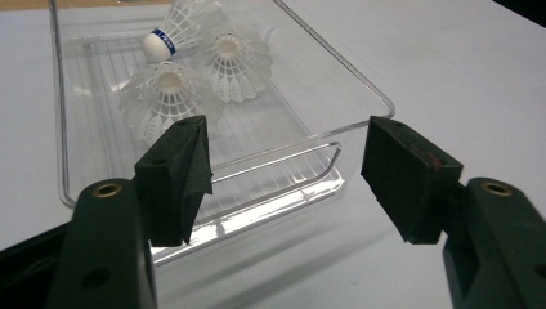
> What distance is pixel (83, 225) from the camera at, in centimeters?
approximately 6.1 cm
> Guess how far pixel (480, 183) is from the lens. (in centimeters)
approximately 7.5 cm
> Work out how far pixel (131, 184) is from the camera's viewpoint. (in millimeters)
approximately 75 mm
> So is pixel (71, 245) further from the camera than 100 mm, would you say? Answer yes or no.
no
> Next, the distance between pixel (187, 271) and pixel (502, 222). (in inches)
approximately 7.6 in
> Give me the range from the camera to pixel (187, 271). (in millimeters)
approximately 203 mm
